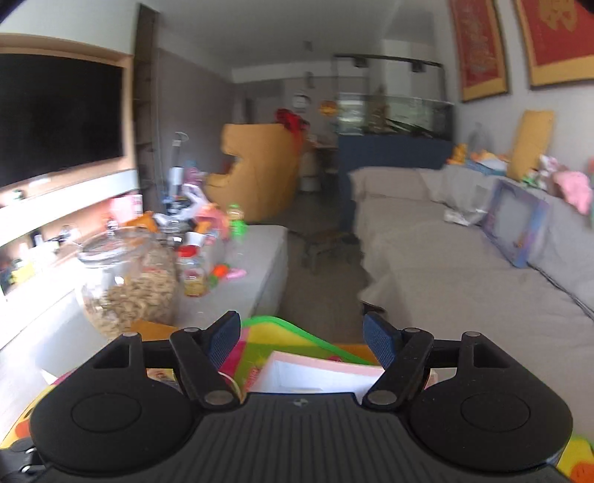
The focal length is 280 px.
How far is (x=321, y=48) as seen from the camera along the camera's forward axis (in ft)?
12.240

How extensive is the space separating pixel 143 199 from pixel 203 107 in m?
1.849

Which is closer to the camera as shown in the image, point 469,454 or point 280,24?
point 469,454

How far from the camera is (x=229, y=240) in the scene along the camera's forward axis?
1.259 meters

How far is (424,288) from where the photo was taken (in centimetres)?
72.4

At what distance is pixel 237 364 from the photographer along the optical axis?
379 millimetres

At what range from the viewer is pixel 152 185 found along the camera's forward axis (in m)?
2.672

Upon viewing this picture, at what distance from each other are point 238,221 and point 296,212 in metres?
1.861

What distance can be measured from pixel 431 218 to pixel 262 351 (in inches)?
46.86

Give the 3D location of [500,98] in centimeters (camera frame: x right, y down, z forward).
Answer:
(122.4, -93.3, 116.5)

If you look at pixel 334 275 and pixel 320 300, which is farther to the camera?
pixel 334 275

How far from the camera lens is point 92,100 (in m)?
1.595

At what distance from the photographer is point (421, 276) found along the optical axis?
2.604 feet

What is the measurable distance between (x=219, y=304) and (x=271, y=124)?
4.571 feet

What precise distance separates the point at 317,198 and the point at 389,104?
71.44 inches

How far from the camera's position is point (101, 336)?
0.576m

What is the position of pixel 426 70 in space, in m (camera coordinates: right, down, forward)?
(1.255, -1.790, 2.106)

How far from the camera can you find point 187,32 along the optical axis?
262.8 cm

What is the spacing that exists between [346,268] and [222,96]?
12.754ft

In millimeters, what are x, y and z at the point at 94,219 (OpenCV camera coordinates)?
(-1891, -288, 2011)

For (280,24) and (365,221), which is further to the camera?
(280,24)

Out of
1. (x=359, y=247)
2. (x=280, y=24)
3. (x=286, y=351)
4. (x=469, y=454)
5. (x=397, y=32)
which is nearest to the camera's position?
(x=469, y=454)

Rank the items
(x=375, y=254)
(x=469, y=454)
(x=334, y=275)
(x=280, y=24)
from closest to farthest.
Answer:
(x=469, y=454) → (x=375, y=254) → (x=334, y=275) → (x=280, y=24)
